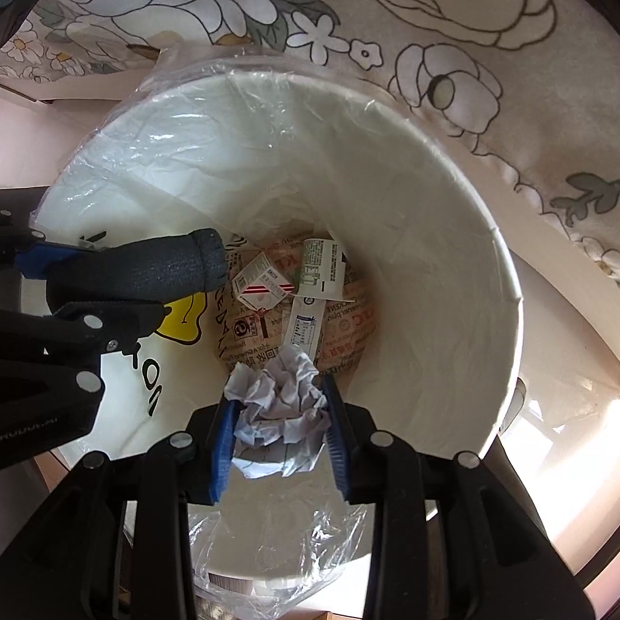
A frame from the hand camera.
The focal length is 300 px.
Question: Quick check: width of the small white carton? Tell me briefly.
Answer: Something like 0.057 m.

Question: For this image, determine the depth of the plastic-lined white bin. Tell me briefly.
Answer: Around 0.088 m.

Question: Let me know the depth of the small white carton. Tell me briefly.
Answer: Looks like 0.337 m.

